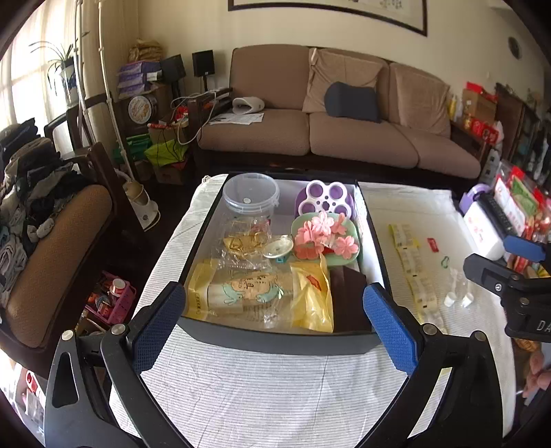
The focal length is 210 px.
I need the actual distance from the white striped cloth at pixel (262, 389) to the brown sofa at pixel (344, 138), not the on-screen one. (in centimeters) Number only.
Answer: 107.6
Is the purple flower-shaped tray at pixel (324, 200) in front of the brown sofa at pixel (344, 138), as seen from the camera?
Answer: Yes
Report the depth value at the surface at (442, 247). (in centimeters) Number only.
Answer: 42.4
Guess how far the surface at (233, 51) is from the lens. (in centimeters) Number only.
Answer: 121.8
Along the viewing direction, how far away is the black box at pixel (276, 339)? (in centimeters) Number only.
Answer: 21.7
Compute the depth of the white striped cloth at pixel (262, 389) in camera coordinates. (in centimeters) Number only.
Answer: 23.6
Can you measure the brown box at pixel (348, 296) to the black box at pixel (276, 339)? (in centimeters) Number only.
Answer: 11.4
